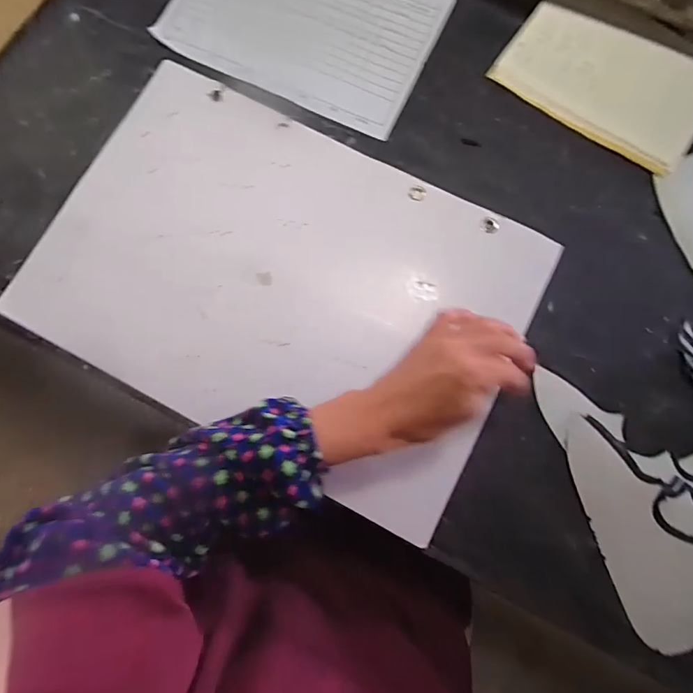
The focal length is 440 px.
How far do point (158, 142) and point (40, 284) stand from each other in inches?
7.39

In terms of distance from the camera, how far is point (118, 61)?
0.468 m

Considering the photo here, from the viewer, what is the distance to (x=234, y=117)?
46.5 centimetres

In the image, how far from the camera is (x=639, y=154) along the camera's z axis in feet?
1.509

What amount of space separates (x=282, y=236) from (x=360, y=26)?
0.274 m

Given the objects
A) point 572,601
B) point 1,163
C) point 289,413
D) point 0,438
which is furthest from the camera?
point 0,438

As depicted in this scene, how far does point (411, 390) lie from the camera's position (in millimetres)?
302

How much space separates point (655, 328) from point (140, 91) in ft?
1.898

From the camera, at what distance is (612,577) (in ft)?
1.290

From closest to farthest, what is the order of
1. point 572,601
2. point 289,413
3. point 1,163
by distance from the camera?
point 289,413
point 572,601
point 1,163

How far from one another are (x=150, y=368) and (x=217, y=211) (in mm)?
171

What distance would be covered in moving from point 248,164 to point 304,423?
0.294 metres

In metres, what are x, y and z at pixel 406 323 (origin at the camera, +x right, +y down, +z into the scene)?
(0.057, -0.023, 0.429)

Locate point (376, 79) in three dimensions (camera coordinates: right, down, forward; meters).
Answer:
(0.033, -0.295, 0.479)

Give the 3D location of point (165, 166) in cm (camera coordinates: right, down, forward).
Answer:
(-19.0, -18.8, 44.9)

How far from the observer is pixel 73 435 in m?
1.195

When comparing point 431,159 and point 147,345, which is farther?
point 431,159

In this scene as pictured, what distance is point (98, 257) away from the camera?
1.429 feet

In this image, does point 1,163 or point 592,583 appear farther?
point 1,163

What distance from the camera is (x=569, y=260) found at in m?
0.440

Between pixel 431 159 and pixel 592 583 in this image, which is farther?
pixel 431 159

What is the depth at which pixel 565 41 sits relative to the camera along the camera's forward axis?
478mm

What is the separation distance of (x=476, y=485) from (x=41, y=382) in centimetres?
127.0
